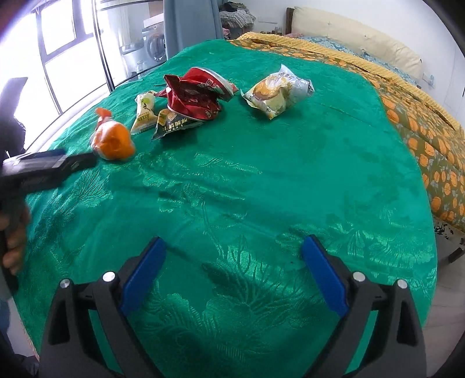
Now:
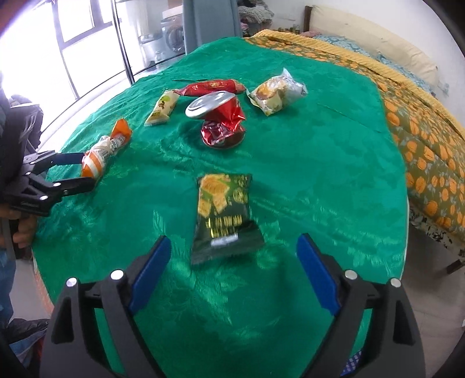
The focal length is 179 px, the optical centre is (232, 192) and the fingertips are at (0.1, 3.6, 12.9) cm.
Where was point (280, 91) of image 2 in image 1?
[284, 89]
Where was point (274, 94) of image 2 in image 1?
[277, 93]
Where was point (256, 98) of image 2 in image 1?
[254, 99]
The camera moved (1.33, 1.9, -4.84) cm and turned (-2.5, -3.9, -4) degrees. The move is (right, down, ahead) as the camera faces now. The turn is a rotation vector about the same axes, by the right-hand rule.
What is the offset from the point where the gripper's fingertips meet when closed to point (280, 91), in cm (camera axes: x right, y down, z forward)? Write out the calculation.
Same point in image 1: (284, 89)
Lens distortion: large, but it mostly cancels out here
Without the rotation = (284, 89) rotated by (2.5, 3.9, 4) degrees = (307, 80)
Shift in x = 307 - 280 = 27 px
Pixels from centre = 307 - 232 = 75 px
Depth = (focal length × move right - pixels from centre × move ahead) / shift = (179 × 1.33 - 75 × (-4.84)) / 27 = (238.07 - (-363)) / 27 = 601.07 / 27 = 22.3 cm
Right of the camera ≈ 7.0 cm
Down from the camera ≈ -14.6 cm
Offset = (right, down, depth) - fingertips = (7.0, -14.6, 22.3) - (0.1, 3.6, 12.9) = (6.9, -18.2, 9.4) cm
If I closed now, would that point be between the fingertips? no
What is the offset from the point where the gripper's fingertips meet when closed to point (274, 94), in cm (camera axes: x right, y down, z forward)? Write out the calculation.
Same point in image 1: (277, 93)
Lens distortion: large, but it mostly cancels out here
Without the rotation = (277, 93) rotated by (2.5, 3.9, 4) degrees = (299, 84)
Shift in x = 299 - 274 = 25 px
Pixels from centre = 299 - 232 = 67 px
Depth = (focal length × move right - pixels from centre × move ahead) / shift = (179 × 1.33 - 67 × (-4.84)) / 25 = (238.07 - (-324.28)) / 25 = 562.35 / 25 = 22.5 cm
Right of the camera ≈ 6.1 cm
Down from the camera ≈ -14.1 cm
Offset = (right, down, depth) - fingertips = (6.1, -14.1, 22.5) - (0.1, 3.6, 12.9) = (6.0, -17.7, 9.6) cm
If I closed now, would that point be between the fingertips? no
